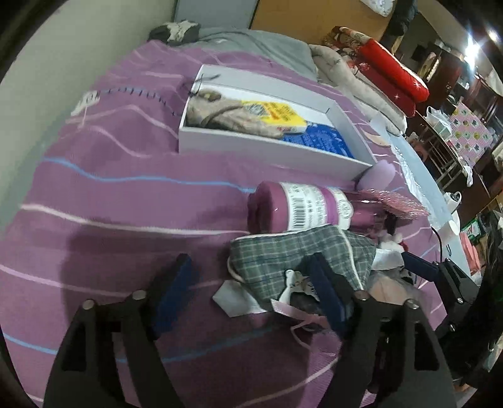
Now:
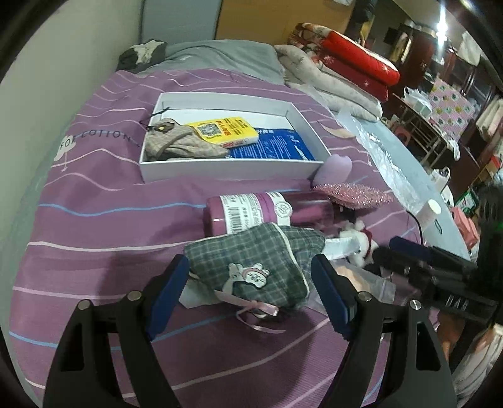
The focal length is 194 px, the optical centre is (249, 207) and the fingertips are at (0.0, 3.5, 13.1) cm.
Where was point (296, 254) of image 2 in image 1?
[356, 264]
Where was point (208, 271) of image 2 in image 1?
[262, 276]
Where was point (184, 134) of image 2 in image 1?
[234, 106]
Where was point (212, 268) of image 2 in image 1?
[267, 274]
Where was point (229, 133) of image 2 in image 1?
[276, 118]
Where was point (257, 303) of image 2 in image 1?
[319, 317]
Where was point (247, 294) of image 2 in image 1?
[305, 307]
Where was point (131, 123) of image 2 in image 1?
[166, 89]
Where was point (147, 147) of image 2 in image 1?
[191, 112]
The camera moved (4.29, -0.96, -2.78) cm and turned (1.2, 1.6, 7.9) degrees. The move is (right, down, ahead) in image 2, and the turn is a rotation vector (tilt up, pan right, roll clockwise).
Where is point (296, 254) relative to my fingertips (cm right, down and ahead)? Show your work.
Match in image 1: (356, 264)
Lens distortion: too large to triangulate
Depth by eye ≈ 14.5 cm
Right of the camera ≈ 3.7 cm
Down from the camera ≈ 3.7 cm
From the fingertips = (right, down, depth) - fingertips = (3.7, 3.7, 14.5) - (0.0, 3.5, 13.1) = (3.7, 0.2, 1.4) cm
Would the fingertips close on that exact spot? maybe
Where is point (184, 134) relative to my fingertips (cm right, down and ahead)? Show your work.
Match in image 1: (234, 106)
Lens distortion: too large to triangulate
Depth by eye ≈ 20.9 cm
Right of the camera ≈ -7.6 cm
Down from the camera ≈ -8.7 cm
From the fingertips = (right, down, depth) - fingertips = (-7.6, -8.7, 20.9) - (0.0, 3.5, 13.1) = (-7.6, -12.2, 7.8) cm
Would the fingertips close on that exact spot? no
